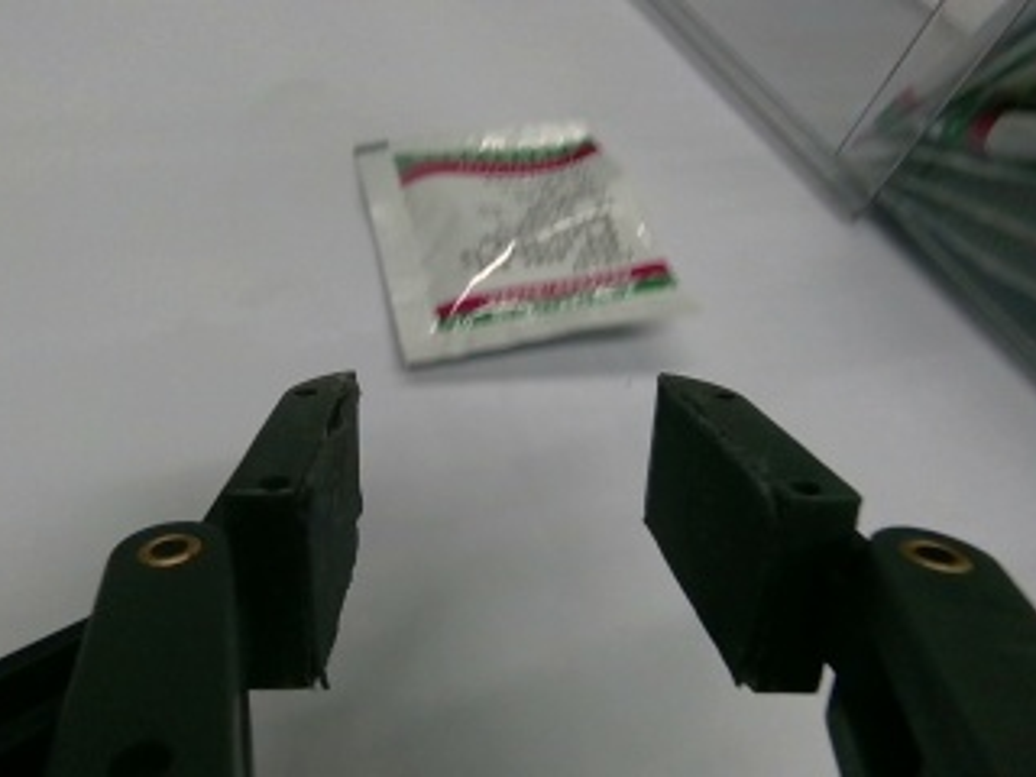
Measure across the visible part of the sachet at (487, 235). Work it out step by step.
Actual span ~ 7.3 cm
Opposite edges: (378, 257), (639, 206)
Apparent span = sqrt((639 - 378)**2 + (257 - 206)**2) = 266 px
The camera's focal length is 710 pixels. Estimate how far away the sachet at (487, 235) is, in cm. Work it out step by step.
Depth = focal length * actual span / apparent span = 710 * 7.3 / 266 = 19.5 cm
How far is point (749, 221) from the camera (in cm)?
21.3
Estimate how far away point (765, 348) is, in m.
0.182
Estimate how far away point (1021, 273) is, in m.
0.186
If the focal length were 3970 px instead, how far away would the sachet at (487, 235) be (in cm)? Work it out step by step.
Depth = focal length * actual span / apparent span = 3970 * 7.3 / 266 = 109.0 cm
